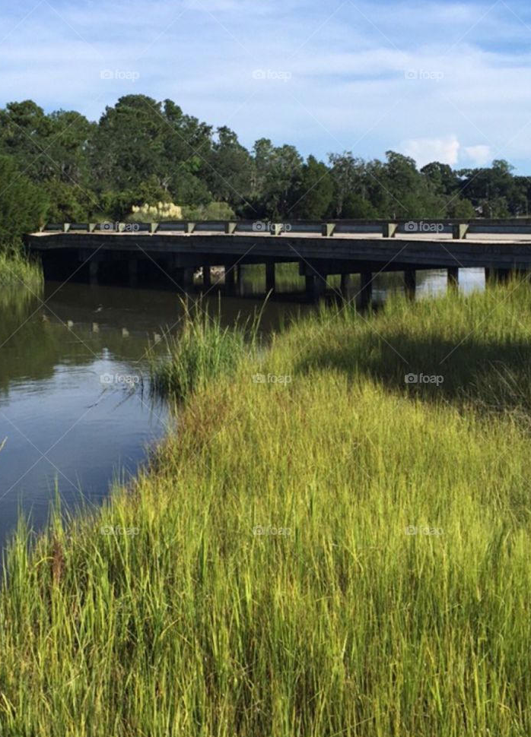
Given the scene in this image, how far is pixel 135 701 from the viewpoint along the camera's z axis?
3805mm

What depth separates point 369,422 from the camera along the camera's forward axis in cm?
871

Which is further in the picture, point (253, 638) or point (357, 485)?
point (357, 485)

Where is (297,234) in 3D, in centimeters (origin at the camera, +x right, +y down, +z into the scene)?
(111, -471, 3207)

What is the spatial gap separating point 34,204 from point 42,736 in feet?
126

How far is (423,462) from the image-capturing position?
7.38 metres

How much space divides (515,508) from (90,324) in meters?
20.0

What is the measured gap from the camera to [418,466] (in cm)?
730

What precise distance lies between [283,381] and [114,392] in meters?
4.18

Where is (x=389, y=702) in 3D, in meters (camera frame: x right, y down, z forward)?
(0.47, 1.28, 3.58)

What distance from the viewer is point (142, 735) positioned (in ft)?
11.8

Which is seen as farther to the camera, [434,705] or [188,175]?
[188,175]

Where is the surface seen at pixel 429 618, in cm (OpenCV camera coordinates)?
(79, 121, 449)

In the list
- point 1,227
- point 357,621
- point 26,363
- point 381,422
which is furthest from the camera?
point 1,227

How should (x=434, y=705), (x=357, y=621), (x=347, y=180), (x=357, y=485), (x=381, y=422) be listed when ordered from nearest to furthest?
(x=434, y=705) < (x=357, y=621) < (x=357, y=485) < (x=381, y=422) < (x=347, y=180)

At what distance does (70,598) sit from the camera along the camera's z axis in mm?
4892

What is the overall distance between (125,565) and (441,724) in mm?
2220

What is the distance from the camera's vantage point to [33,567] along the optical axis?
5.64 m

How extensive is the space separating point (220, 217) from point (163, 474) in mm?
51847

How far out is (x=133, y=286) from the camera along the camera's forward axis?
36.3 meters

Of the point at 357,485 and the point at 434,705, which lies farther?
the point at 357,485

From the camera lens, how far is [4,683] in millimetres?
4109

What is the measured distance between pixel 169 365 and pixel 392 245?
1140 centimetres
